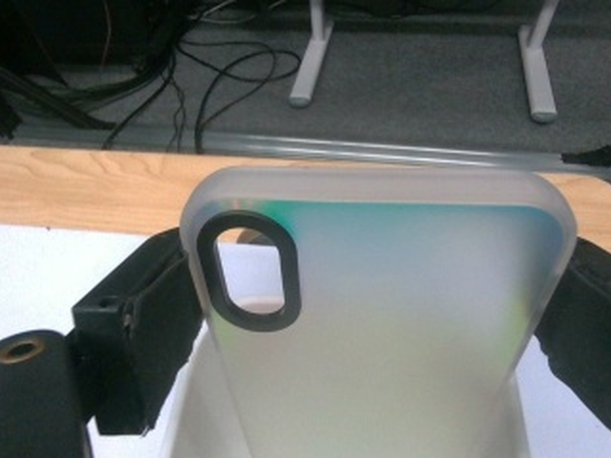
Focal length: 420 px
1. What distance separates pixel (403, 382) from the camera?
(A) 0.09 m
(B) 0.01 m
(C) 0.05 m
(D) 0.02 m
(A) 0.09 m
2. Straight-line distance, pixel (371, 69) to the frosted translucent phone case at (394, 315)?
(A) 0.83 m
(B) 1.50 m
(B) 1.50 m
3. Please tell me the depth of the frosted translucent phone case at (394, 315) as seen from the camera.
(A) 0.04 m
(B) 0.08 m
(B) 0.08 m
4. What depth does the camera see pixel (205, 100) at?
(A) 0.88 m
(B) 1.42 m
(B) 1.42 m
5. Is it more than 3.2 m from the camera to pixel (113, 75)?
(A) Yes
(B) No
(B) No
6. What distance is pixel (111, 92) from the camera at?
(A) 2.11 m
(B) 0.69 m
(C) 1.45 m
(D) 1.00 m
(C) 1.45 m
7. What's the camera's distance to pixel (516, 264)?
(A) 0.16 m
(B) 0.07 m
(B) 0.07 m
